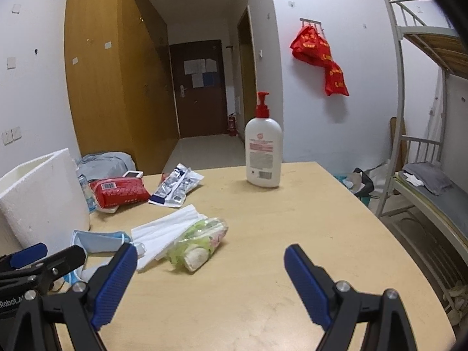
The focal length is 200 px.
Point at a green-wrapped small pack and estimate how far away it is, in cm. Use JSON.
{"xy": [196, 245], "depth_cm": 24.6}
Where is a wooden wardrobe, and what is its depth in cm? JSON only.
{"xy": [117, 60], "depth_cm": 124.4}
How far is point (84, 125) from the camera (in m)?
1.495
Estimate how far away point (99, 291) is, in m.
0.068
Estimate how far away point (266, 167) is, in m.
0.394
